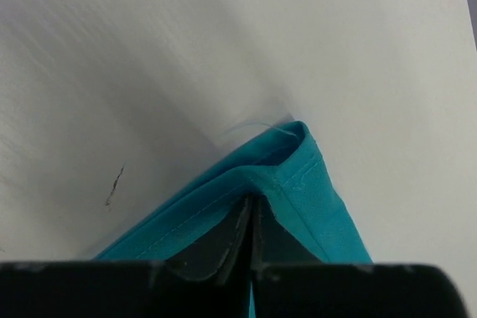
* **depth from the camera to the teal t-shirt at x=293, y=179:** 15.3 cm
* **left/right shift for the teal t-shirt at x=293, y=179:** right: 1.7 cm
